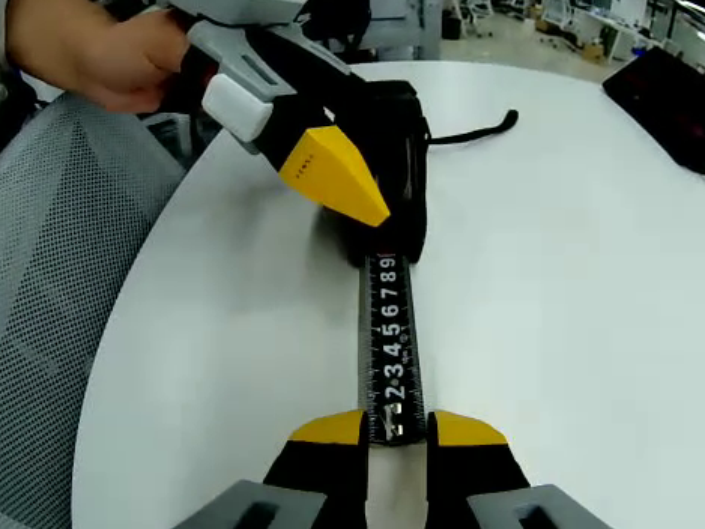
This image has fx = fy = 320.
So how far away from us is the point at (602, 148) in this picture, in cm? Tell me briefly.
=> Measured from the camera, the point at (602, 148) is 23.3cm away.
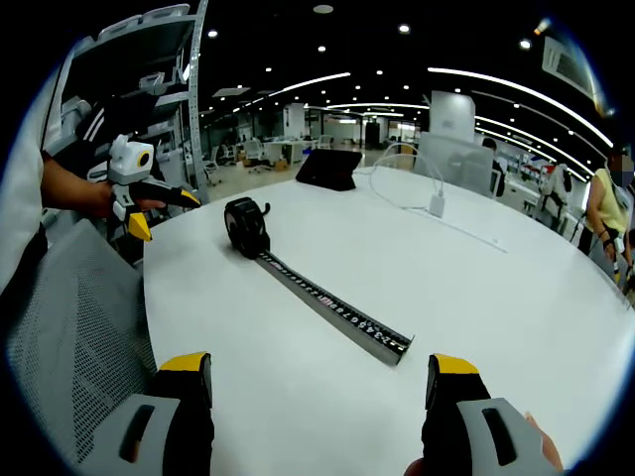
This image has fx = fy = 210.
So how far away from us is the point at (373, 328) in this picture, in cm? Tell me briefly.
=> Measured from the camera, the point at (373, 328) is 18.9cm away.
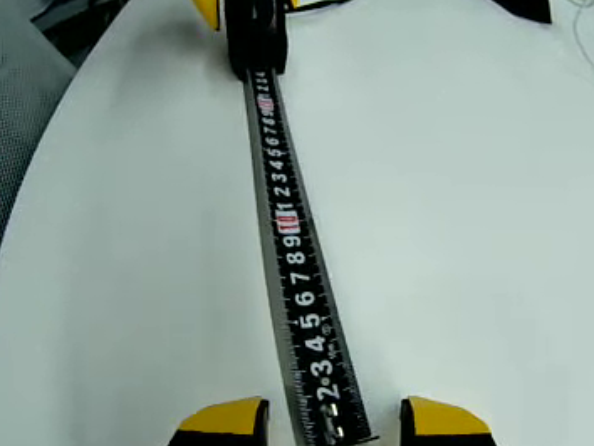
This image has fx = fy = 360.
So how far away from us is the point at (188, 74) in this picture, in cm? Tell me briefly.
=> Measured from the camera, the point at (188, 74) is 27.7cm away.
